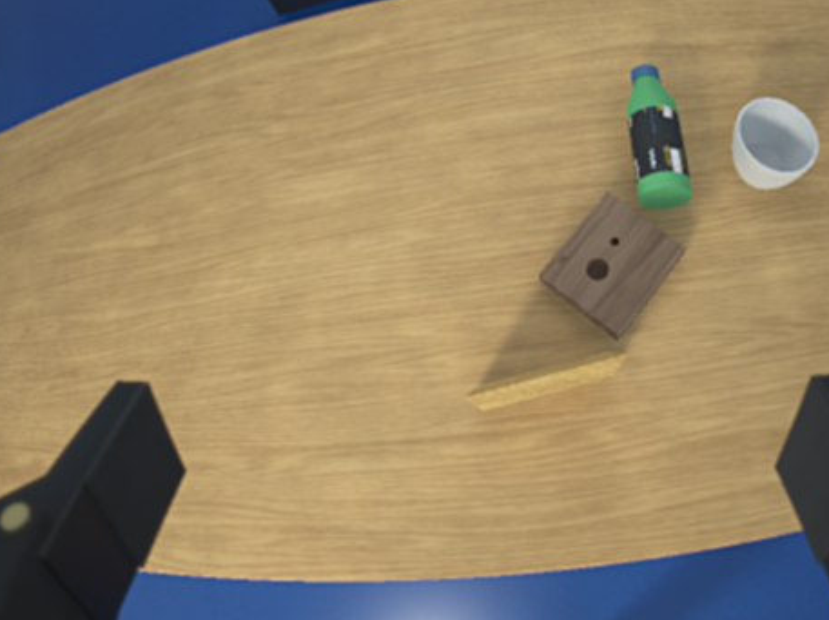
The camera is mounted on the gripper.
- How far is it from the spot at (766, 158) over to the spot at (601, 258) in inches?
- 8 in
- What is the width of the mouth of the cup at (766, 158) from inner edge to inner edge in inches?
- 3 in
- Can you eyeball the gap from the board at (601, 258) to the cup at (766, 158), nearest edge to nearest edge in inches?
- 4 in
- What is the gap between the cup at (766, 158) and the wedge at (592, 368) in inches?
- 8 in
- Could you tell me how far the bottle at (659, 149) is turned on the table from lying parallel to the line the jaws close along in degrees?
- 90 deg
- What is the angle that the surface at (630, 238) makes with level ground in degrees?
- 0 deg
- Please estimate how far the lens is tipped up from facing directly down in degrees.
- 20 deg
